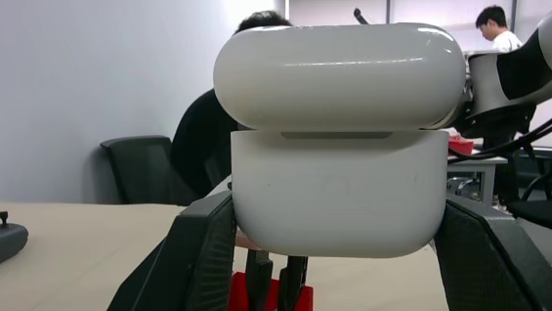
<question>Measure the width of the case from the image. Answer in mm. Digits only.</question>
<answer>27</answer>
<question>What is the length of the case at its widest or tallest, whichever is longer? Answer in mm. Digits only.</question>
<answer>50</answer>
